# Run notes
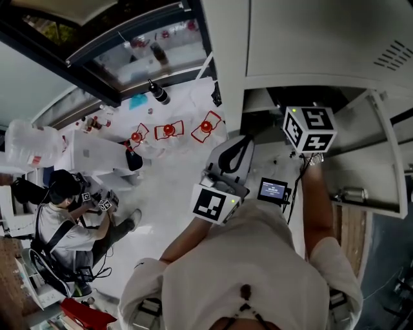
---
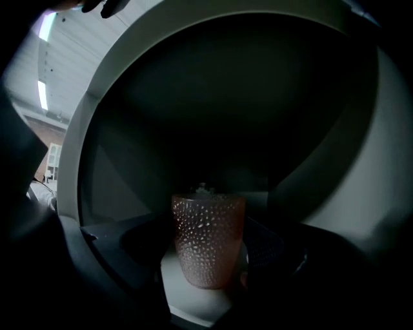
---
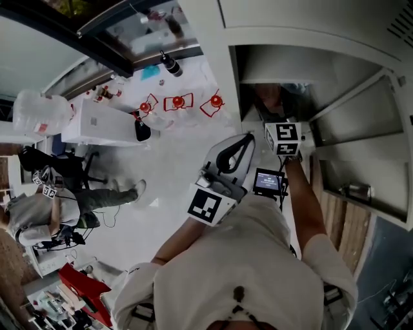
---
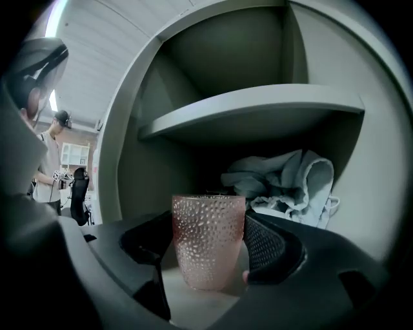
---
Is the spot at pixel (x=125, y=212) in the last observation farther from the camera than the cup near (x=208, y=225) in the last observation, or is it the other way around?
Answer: Looks like the spot at pixel (x=125, y=212) in the last observation.
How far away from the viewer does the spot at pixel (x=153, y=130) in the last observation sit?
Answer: 11.6 centimetres, roughly.
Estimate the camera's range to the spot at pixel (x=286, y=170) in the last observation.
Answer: It's 15.3 centimetres away.
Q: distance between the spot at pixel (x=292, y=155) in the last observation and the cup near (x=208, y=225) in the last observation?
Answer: approx 18.9 centimetres
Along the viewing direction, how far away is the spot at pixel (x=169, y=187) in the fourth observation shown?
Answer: Roughly 18.4 centimetres.
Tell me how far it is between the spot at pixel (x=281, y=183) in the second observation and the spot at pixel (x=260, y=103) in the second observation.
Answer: 20.6 centimetres or so.
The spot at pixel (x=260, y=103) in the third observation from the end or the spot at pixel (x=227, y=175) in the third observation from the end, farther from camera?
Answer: It's the spot at pixel (x=227, y=175) in the third observation from the end.
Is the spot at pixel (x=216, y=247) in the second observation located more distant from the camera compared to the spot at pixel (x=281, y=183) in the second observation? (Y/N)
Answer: N.
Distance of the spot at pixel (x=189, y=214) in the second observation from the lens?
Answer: That's 7.4 centimetres.
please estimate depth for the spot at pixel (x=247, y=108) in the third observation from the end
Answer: Roughly 12.8 centimetres.
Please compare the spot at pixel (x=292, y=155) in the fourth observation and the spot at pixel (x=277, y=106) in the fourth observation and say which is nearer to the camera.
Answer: The spot at pixel (x=277, y=106) in the fourth observation, by the look of it.
